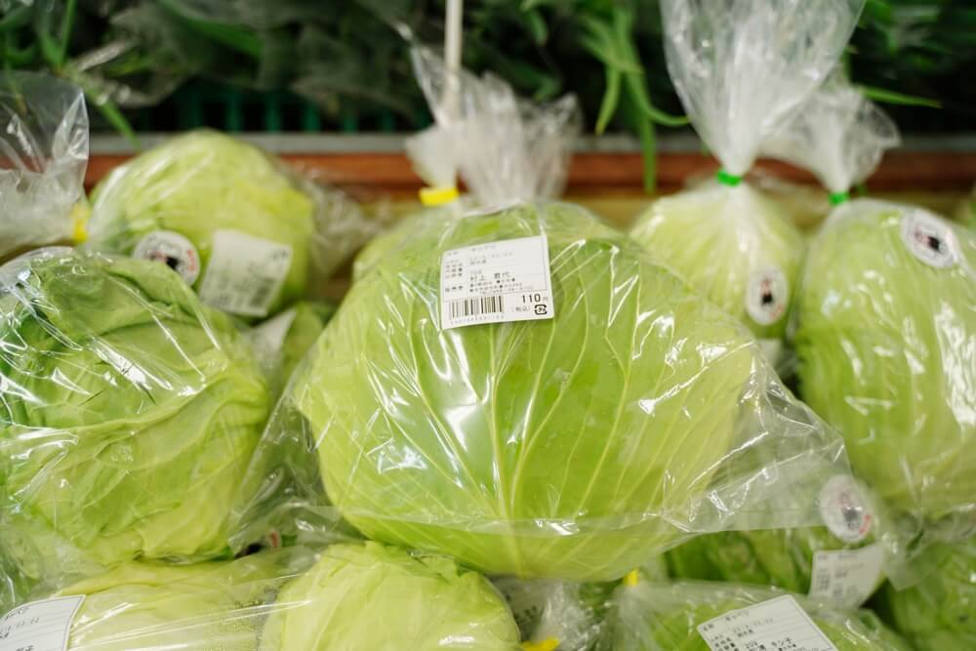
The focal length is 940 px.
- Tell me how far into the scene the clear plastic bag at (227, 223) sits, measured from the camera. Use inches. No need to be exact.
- 22 inches
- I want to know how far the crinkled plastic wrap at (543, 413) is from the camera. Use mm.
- 408 millimetres
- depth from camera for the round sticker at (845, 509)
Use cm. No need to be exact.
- 49 centimetres
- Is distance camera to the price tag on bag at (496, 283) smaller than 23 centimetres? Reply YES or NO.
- NO
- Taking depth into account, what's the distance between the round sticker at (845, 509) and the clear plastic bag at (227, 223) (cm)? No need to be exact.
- 39 centimetres
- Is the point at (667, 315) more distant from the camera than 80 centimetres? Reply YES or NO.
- NO
